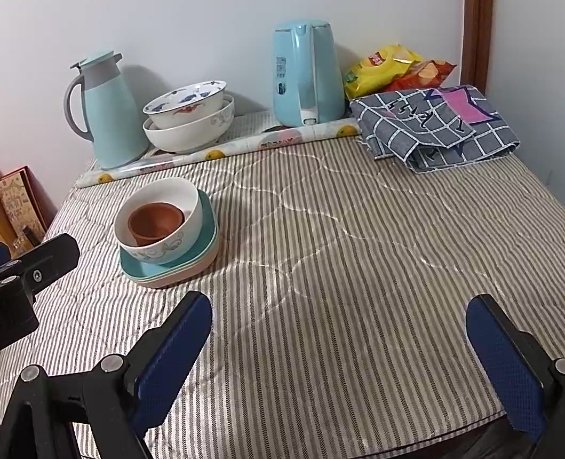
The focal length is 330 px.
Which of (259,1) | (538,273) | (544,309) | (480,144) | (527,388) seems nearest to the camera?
(527,388)

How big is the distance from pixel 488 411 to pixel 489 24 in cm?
79.1

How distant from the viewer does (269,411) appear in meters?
0.269

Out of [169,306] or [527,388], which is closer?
[527,388]

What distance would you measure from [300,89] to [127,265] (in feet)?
1.261

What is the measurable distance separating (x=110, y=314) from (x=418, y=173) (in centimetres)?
48.9

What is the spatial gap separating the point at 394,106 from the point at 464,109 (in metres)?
0.137

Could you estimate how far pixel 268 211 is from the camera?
46.8cm

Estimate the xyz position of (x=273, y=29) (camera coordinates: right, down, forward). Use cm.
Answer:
(-3.5, -43.0, 61.8)

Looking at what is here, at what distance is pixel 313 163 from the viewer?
1.770ft

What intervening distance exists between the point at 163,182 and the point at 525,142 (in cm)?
72.4

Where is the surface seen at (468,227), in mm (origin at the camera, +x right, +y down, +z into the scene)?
(241, 0, 380)

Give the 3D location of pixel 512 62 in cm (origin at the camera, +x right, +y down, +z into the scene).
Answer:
(49.9, -37.1, 52.4)

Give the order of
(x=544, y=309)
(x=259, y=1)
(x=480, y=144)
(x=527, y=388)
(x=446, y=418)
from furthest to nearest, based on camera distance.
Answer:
(x=259, y=1)
(x=480, y=144)
(x=544, y=309)
(x=446, y=418)
(x=527, y=388)

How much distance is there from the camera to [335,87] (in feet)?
1.911

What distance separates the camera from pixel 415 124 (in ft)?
1.665

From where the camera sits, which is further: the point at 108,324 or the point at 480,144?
the point at 480,144

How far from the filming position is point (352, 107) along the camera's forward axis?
548 mm

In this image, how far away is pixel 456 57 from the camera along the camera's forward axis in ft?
2.183

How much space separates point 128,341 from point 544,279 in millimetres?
498

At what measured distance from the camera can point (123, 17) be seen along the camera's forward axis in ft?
1.838

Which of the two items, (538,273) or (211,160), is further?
(211,160)

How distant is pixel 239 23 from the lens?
23.81 inches
